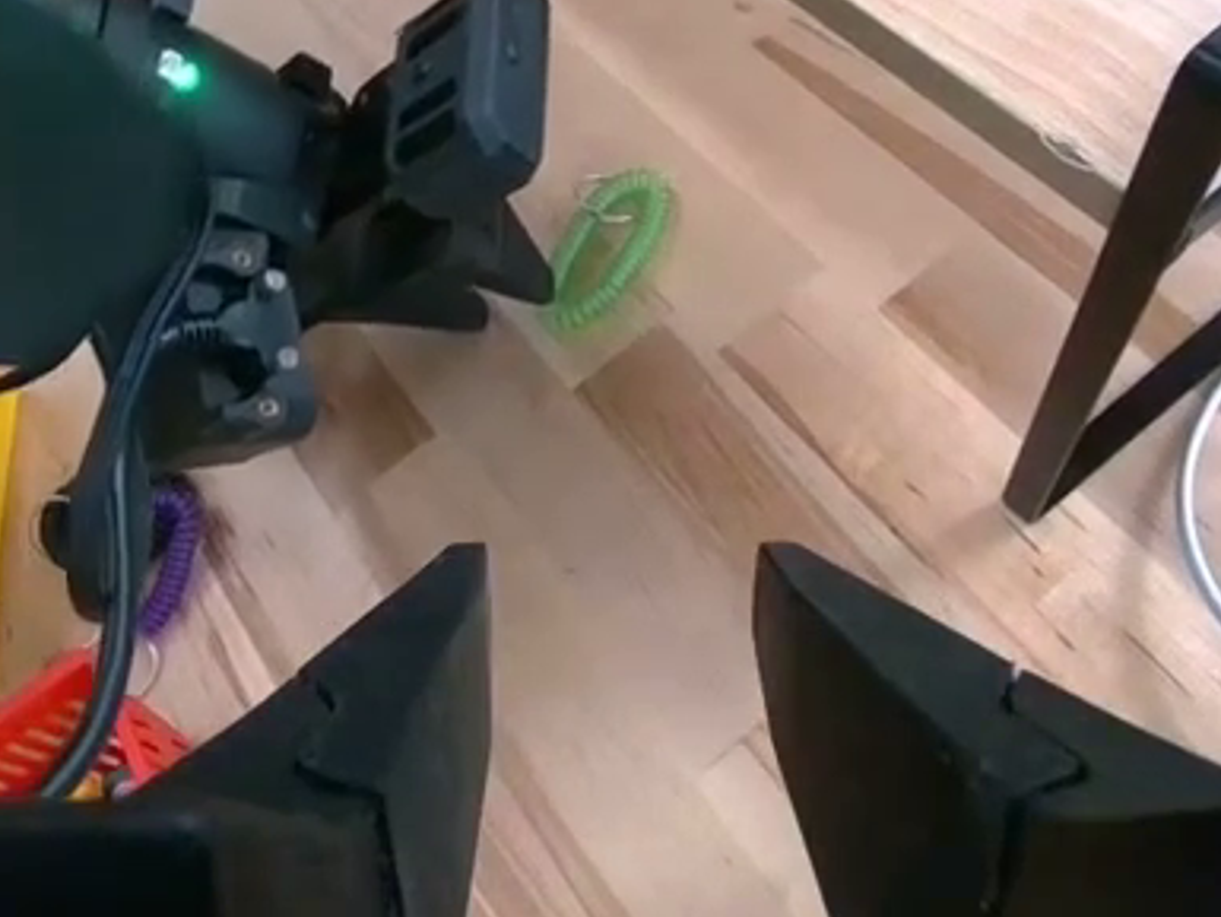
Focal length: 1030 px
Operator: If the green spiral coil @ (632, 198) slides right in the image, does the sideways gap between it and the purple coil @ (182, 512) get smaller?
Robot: No.
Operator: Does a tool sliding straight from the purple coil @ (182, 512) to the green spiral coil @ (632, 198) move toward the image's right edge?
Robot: Yes.
